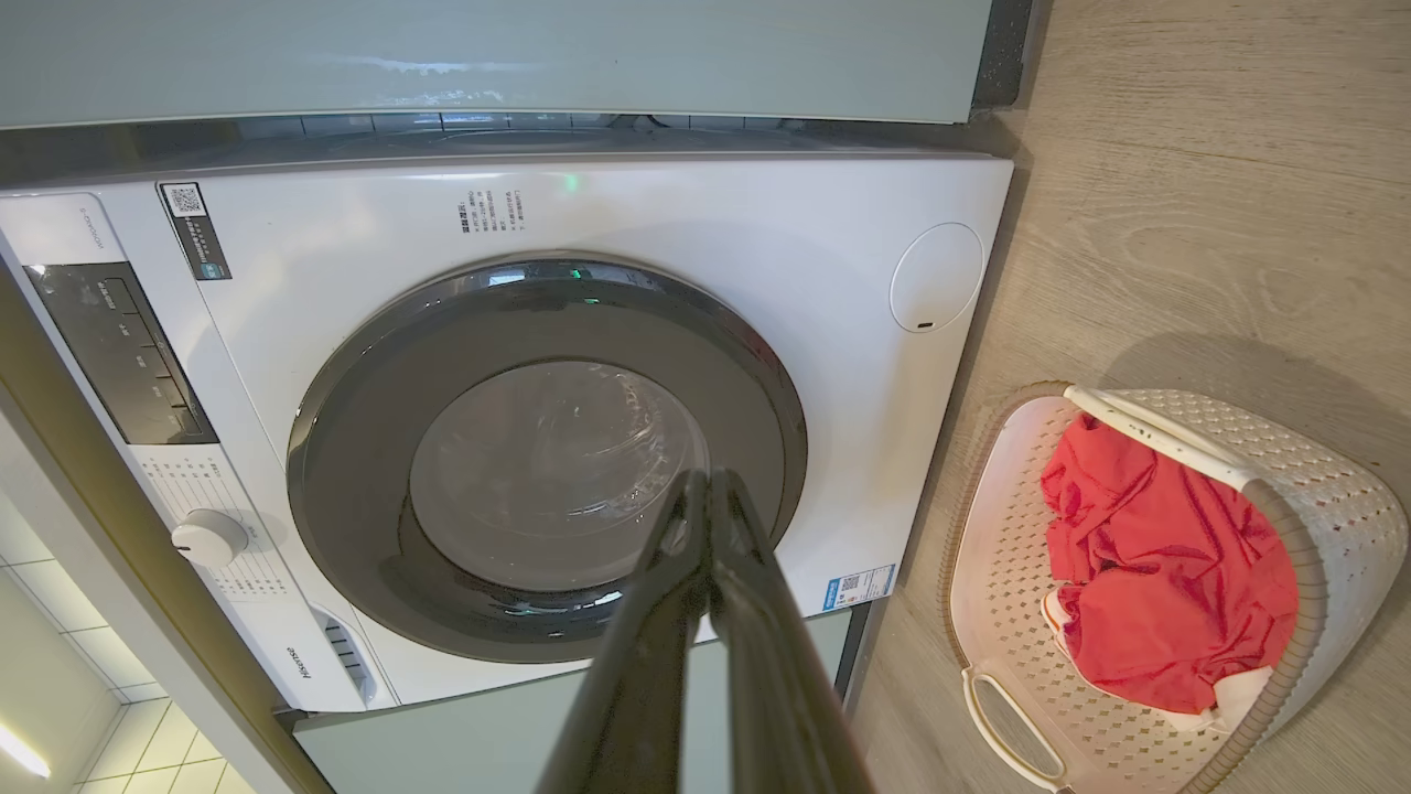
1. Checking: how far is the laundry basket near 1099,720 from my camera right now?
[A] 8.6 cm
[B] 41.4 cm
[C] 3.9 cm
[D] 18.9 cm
B
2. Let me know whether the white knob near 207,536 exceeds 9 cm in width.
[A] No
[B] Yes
A
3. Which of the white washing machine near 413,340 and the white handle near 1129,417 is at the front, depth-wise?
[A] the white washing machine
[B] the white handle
B
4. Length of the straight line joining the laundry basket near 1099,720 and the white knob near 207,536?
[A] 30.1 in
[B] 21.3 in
A
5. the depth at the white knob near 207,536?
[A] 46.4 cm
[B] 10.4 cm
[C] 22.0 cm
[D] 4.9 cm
A
